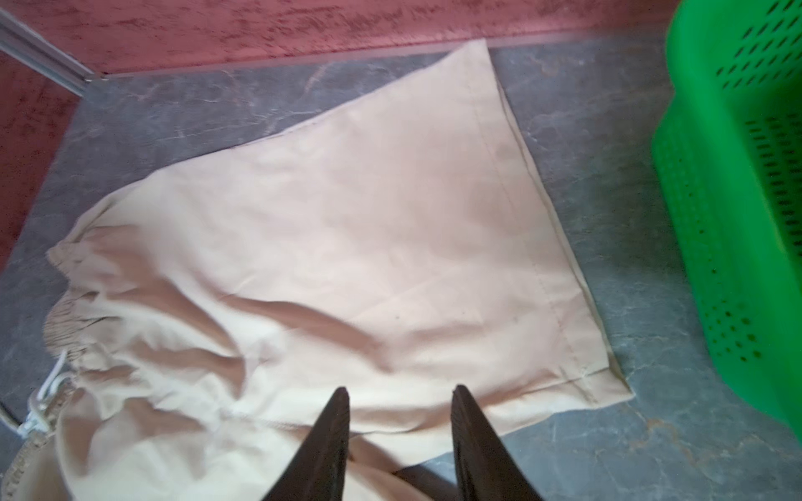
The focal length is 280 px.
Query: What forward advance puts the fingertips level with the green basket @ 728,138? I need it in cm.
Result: Still 7.1 cm.
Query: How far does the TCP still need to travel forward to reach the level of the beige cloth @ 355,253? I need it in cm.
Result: 17.1 cm more.
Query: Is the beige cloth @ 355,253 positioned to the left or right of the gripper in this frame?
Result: Should be left.
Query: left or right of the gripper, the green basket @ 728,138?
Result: Looks like right.
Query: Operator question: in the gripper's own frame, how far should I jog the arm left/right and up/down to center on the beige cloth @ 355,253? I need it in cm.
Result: The gripper should go 3.5 cm to the left and 3.8 cm down.
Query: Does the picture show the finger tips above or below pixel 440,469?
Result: The finger tips appear above pixel 440,469 in the picture.
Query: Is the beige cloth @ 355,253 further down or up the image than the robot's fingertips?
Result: The beige cloth @ 355,253 is further up in the image.
